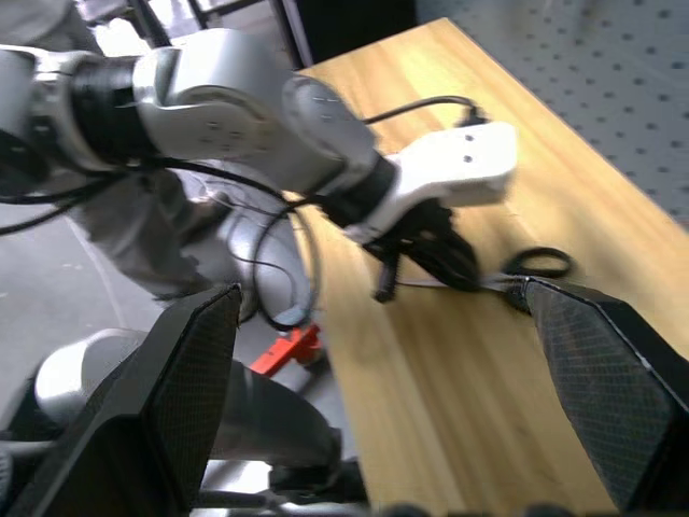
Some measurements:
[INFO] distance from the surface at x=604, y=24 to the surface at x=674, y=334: 24 cm.
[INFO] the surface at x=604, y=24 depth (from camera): 32 cm.
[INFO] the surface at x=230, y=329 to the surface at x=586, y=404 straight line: 7 cm.
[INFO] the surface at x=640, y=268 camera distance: 31 cm.
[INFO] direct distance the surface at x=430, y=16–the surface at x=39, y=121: 61 cm.
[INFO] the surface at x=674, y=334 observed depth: 28 cm.
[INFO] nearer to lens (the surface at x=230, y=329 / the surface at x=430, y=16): The surface at x=230, y=329.
